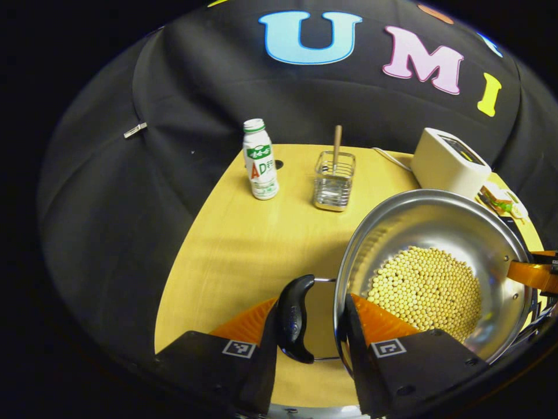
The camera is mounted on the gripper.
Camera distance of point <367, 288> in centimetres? Approximately 16.7 centimeters.
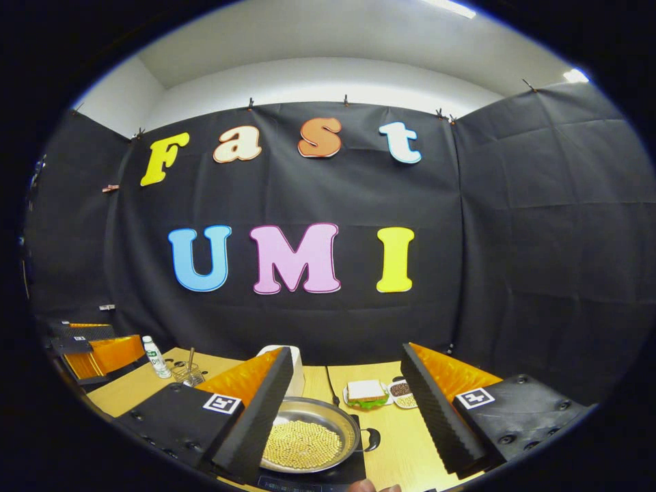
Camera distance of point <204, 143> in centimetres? Approximately 90.2 centimeters.
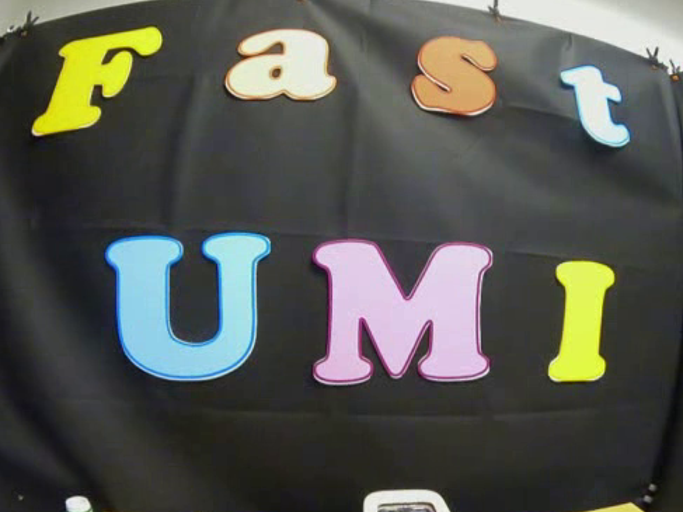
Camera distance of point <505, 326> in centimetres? Approximately 88.9 centimeters.
